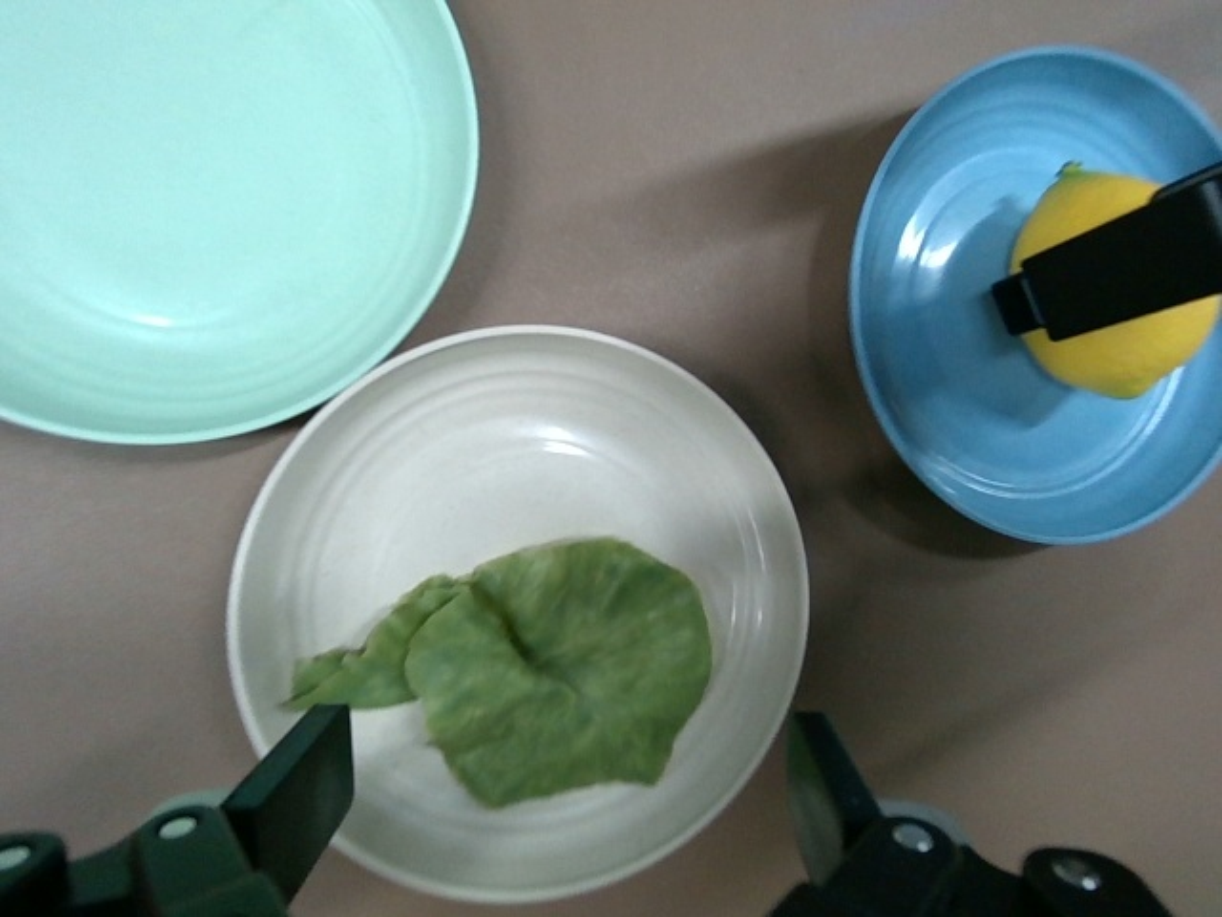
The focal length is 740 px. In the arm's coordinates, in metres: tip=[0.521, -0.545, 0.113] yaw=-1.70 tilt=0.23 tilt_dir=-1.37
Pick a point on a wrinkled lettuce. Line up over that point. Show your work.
Wrinkled lettuce: pixel (545, 669)
Going straight down, the gripper lands at: (527, 642)
Offset right in the image ~ 0.006 m
Offset up in the image ~ -0.010 m
Image right, in the arm's axes = (cos(yaw), sin(yaw)) = (cos(-1.70), sin(-1.70)) = (-0.129, -0.992)
Image up, in the arm's axes = (-sin(yaw), cos(yaw)) = (0.992, -0.129)
Move = offset right * image right + offset up * image up = 0.006 * (-0.129, -0.992) + (-0.010) * (0.992, -0.129) = (-0.011, -0.005) m
New position = tip + move = (0.521, -0.545) + (-0.011, -0.005) = (0.510, -0.550) m
Distance to move = sqrt((-0.011)**2 + (-0.005)**2) = 0.012 m
Lined up before the move (within 0.02 m)? 0.012 < 0.02, so yes
